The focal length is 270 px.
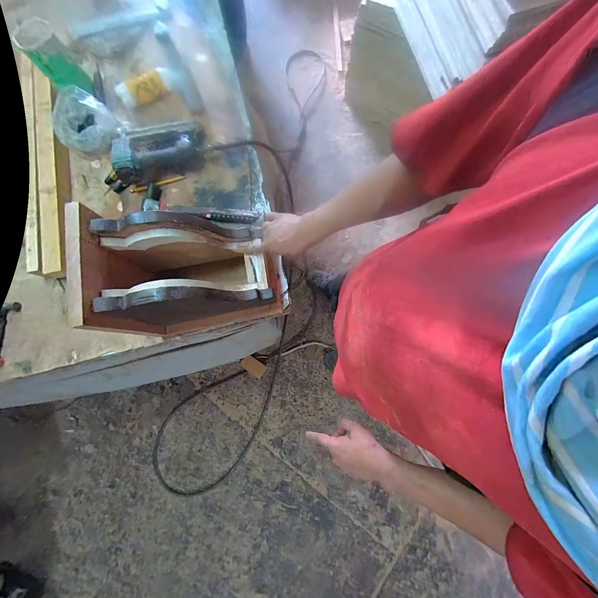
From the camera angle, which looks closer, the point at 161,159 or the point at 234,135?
the point at 161,159

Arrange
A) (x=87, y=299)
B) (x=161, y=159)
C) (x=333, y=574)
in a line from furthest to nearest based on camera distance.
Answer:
(x=333, y=574), (x=161, y=159), (x=87, y=299)

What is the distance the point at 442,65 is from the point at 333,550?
1.935m

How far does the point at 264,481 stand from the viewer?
1.295 meters

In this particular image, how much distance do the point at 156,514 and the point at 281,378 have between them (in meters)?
0.829

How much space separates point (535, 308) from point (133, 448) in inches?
65.46

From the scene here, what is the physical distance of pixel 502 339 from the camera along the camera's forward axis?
19.8cm

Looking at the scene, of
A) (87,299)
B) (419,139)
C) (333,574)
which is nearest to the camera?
(419,139)

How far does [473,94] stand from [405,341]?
0.815 feet

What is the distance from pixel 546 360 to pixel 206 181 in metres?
0.796

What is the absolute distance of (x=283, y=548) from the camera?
1.244m

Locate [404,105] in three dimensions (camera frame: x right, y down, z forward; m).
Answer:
(0.554, -1.018, 1.448)

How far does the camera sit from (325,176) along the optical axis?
1.574 metres

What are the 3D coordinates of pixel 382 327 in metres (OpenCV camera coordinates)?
(0.102, 0.034, 0.338)

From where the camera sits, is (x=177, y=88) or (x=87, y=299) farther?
(x=177, y=88)

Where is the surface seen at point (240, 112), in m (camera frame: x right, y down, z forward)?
(-0.172, -0.548, 0.808)

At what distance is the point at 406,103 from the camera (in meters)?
1.436

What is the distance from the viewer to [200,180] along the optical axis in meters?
0.747

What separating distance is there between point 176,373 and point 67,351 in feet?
1.921

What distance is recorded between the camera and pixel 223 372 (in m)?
1.390

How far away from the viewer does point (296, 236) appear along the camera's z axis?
505mm

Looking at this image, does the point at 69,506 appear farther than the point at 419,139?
Yes

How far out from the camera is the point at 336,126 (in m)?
1.583
